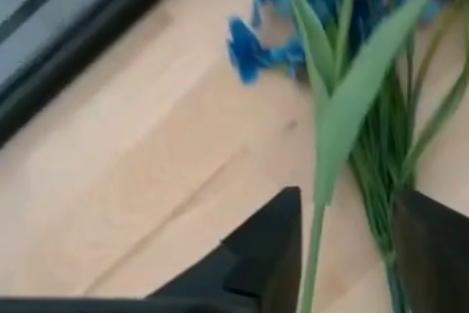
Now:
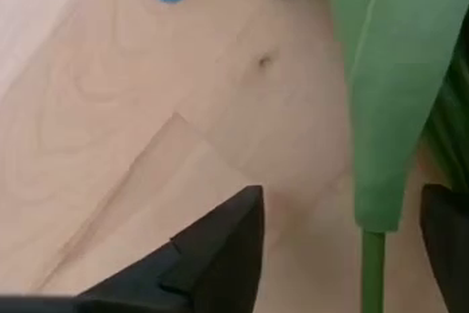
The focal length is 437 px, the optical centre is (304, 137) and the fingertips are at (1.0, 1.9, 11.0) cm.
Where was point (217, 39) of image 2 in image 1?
[269, 109]
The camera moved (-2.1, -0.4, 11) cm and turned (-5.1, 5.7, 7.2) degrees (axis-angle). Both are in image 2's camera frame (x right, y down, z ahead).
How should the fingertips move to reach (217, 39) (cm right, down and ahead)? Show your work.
Match in image 1: (269, 109)
Lens distortion: small
Without the rotation = (269, 109) rotated by (5.1, -5.7, -7.2) degrees = (218, 77)
Parallax in y = 77 − 39 = 38 px
Pixels from centre = 77 − 137 = -60 px
Depth = (focal length × move down − pixels from centre × move ahead) ÷ parallax = (437 × (-0.4) − (-60) × 11) ÷ 38 = (-174.8 − (-660)) ÷ 38 = 485.2 ÷ 38 = 12.8 cm
Right of the camera = (x − centre x) × depth ÷ focal length = (217 − 304) × 12.8 ÷ 437 = -2.5 cm
Down from the camera = (y − centre y) × depth ÷ focal length = (39 − 137) × 12.8 ÷ 437 = -2.9 cm
From the fingertips = (right, down, depth) − fingertips = (-2.5, -2.9, 12.8) − (1.0, 1.9, 11.0) = (-3.5, -4.8, 1.8) cm
Between the fingers? no
